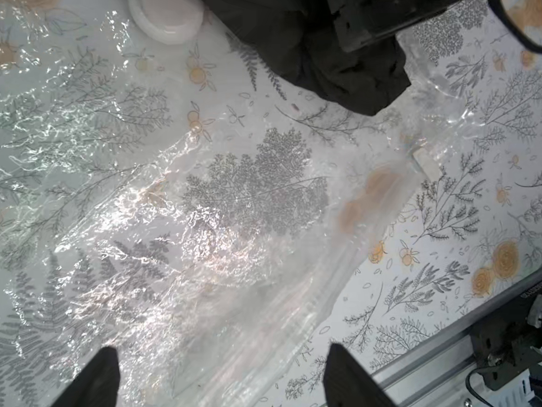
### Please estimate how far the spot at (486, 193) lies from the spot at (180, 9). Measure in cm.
Approximately 35.1 centimeters.

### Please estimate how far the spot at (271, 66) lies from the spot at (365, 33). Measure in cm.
Approximately 9.3 centimeters.

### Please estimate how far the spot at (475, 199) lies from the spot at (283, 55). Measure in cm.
Approximately 26.2 centimeters.

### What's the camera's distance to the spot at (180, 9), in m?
Approximately 0.220 meters.

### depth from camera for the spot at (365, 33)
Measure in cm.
Approximately 16.1 centimeters.

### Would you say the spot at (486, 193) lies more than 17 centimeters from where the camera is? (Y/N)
Y.

